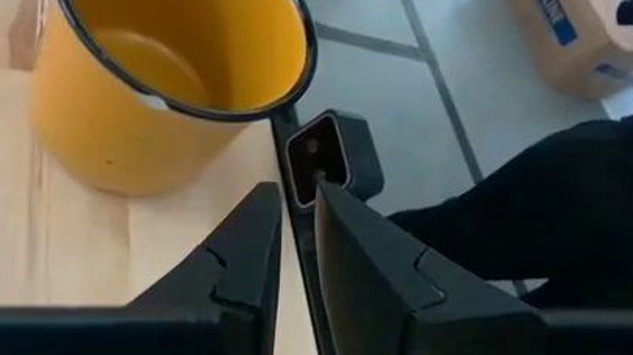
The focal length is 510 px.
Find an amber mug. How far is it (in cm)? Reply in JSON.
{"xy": [178, 53], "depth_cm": 26.8}
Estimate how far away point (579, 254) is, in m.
0.56
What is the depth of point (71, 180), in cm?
23.9
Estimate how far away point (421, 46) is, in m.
2.26
